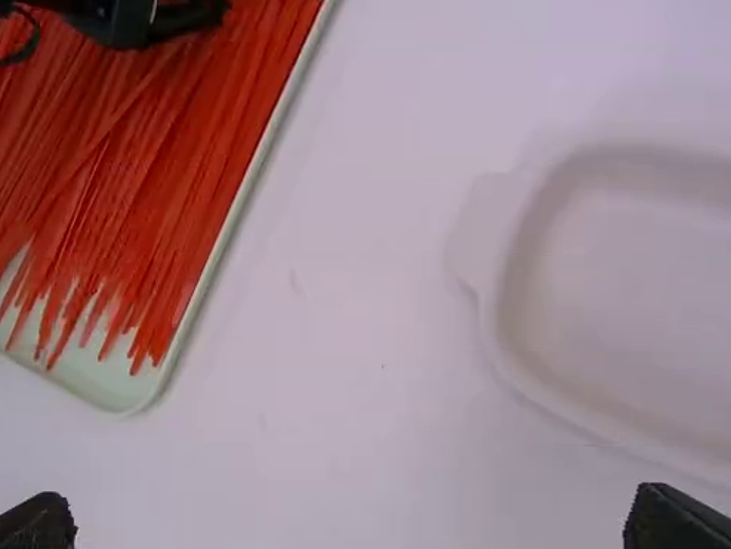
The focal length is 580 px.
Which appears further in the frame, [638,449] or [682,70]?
[682,70]

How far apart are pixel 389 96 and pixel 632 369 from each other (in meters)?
0.209

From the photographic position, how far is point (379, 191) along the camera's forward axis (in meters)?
0.351

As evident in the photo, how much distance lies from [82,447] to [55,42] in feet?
0.958

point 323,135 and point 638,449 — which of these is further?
point 323,135

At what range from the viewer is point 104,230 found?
0.384 meters

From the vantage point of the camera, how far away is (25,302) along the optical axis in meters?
0.390

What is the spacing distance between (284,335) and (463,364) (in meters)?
0.107

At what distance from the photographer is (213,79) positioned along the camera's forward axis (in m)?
0.384

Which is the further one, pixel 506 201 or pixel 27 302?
pixel 27 302

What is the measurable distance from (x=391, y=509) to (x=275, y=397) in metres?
0.092

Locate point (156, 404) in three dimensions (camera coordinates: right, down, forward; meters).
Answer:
(-0.131, 0.082, 0.355)

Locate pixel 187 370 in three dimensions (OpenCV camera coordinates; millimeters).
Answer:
(-111, 60, 356)

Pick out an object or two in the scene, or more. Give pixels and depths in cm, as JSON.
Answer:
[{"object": "shallow white dish", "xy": [656, 304], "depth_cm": 30.1}]

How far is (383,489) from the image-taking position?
31.4 centimetres

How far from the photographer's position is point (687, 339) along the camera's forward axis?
0.963 ft

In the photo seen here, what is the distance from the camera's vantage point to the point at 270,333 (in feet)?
1.143

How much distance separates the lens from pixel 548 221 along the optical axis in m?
0.311
